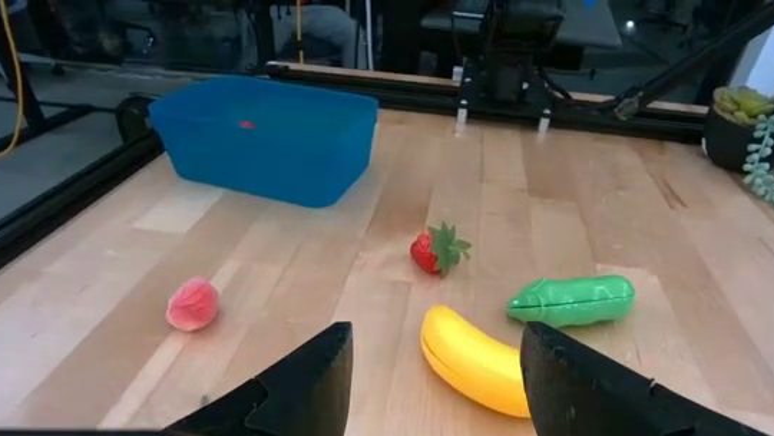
(1) Does nudging the blue tupperware on its left side, as the camera sees it, move it closer or farther, relative to the small red toy strawberry near [437, 250]? Format: JSON
Solution: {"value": "closer"}
(2) Imagine a barrier running down the right edge of the frame. Which would be nearer to it sideways, the blue tupperware or the banana? Format: JSON
Solution: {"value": "the banana"}
(3) If an editor dragged the two together until they overlapped, respecting occlusion by depth, which of the blue tupperware or the banana would stay fully visible? Format: JSON
Solution: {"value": "the banana"}
(4) If the camera moved only as far as the blue tupperware is away, would it still fall short of the banana? Format: JSON
Solution: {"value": "no"}
